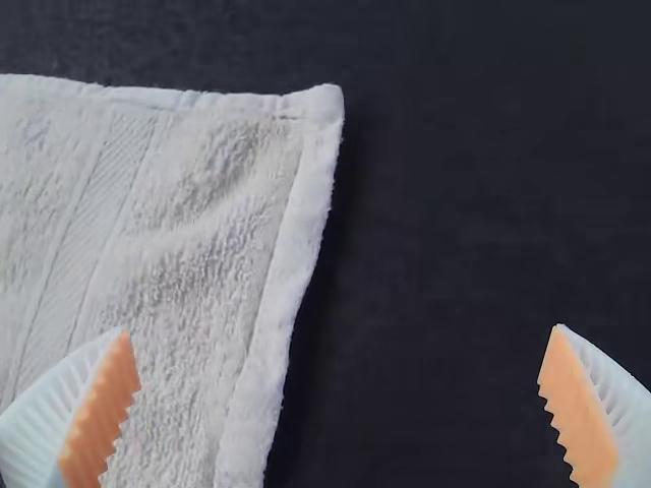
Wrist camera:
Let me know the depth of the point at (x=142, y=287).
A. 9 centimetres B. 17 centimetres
B.
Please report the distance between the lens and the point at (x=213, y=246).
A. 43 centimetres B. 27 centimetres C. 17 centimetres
C.
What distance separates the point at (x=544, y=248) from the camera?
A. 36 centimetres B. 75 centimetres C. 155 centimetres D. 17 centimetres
D.
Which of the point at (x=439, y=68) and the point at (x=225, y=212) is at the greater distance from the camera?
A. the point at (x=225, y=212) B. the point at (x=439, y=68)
B.
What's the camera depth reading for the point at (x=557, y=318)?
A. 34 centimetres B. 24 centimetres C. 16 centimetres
C.
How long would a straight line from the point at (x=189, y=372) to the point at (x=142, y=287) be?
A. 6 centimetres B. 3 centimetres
B.
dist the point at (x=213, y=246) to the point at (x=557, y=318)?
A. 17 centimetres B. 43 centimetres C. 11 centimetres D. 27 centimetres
C.
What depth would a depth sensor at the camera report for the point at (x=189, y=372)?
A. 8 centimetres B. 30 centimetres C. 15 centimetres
C.
